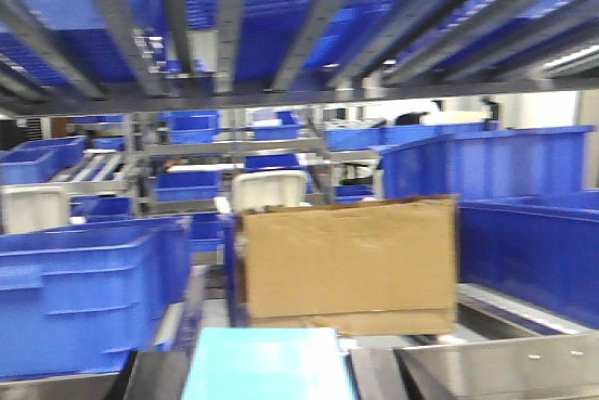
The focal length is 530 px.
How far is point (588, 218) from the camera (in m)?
0.71
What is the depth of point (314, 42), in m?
0.95
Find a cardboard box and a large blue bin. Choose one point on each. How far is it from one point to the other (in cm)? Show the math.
Cardboard box: pixel (366, 268), depth: about 74.7 cm
Large blue bin: pixel (500, 163), depth: about 102.5 cm
Offset across the image: about 36.2 cm
Depth offset = 102.5 - 74.7 = 27.8 cm
Total distance = sqrt(offset across the image^2 + depth offset^2) = sqrt(36.2^2 + 27.8^2) = 45.6 cm
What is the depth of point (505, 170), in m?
1.03
